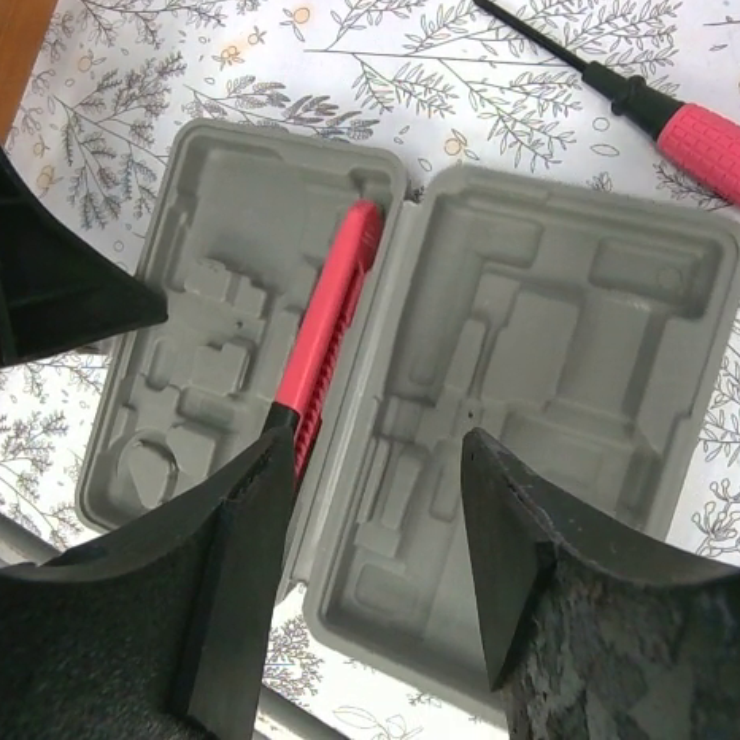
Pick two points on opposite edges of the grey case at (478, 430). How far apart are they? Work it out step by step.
Actual size ≈ 24.8 cm
Edges: (146, 329), (679, 491)
Size in the image = √((679 - 146)² + (491 - 329)²) = 557 px
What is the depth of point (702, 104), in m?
0.242
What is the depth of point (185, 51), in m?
0.324
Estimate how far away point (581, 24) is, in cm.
25.9
